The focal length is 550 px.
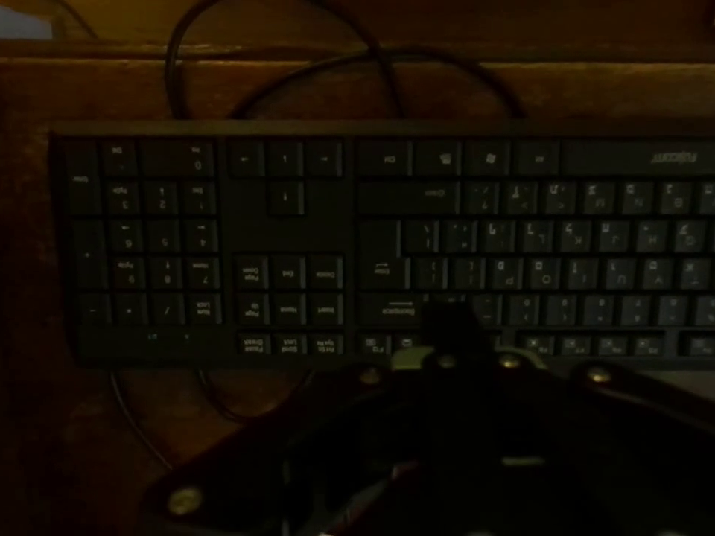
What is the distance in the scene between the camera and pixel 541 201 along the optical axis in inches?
10.67

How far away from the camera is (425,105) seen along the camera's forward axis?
0.927 feet

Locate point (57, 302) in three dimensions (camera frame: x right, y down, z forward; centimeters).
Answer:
(-17.4, 2.0, 31.5)

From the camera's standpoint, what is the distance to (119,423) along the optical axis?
1.104 feet

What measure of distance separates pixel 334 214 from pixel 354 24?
0.093 m

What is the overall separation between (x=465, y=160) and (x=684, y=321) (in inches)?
5.54

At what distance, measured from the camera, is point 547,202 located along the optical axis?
10.67 inches

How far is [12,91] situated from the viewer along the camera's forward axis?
284 millimetres

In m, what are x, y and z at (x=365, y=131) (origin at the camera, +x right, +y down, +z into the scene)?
(0.004, -0.067, 0.268)

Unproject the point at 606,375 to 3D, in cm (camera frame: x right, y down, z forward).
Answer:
(5.4, 2.3, 11.9)

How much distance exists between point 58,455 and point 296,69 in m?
0.279

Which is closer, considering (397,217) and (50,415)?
(397,217)

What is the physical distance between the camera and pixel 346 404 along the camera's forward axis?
10.9cm

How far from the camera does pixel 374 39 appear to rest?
10.64 inches

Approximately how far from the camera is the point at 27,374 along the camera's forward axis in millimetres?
328

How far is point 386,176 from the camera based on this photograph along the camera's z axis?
0.890 feet

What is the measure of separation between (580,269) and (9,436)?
1.139ft

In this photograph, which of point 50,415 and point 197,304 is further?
point 50,415

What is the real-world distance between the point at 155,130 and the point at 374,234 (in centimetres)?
12.0

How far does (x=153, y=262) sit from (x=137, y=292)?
0.062ft
